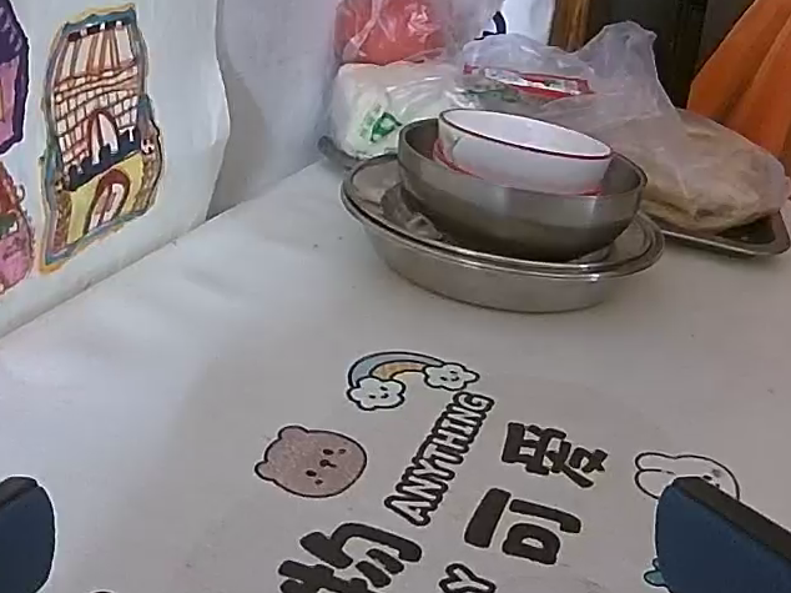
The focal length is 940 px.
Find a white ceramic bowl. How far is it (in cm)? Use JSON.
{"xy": [520, 152], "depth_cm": 42.8}
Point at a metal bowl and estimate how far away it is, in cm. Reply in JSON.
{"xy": [507, 220], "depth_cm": 43.1}
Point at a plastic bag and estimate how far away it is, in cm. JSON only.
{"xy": [715, 181], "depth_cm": 54.5}
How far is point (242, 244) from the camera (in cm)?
47.0
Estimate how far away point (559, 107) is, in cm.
56.5
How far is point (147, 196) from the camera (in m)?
0.425
